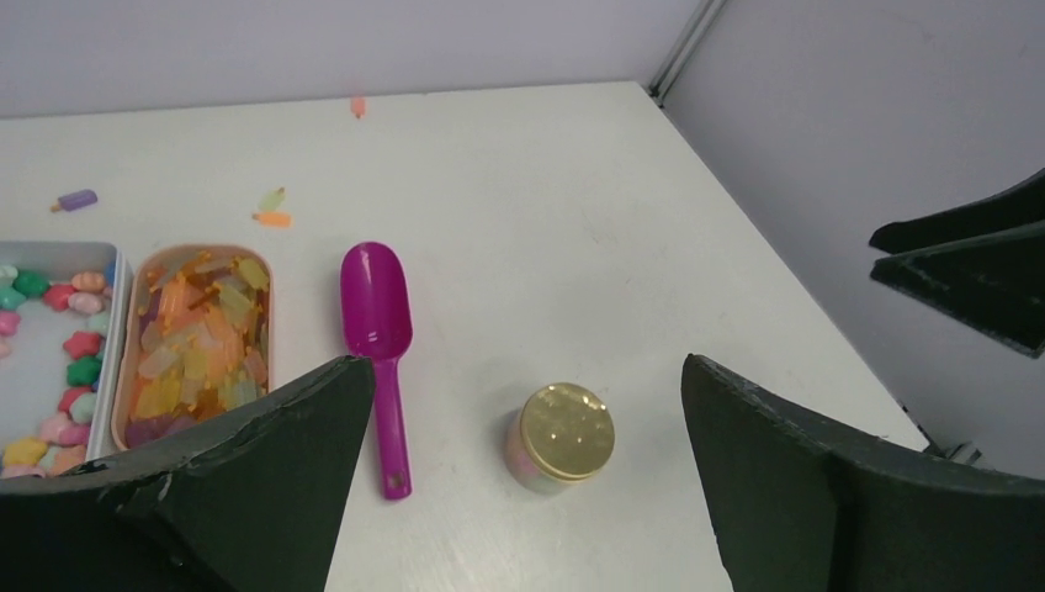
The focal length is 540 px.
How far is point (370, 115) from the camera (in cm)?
66.5
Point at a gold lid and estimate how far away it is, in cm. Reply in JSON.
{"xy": [563, 422], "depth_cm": 44.6}
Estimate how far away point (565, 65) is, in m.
0.824
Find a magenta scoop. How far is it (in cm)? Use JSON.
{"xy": [375, 305], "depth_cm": 47.7}
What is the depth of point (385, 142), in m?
0.649
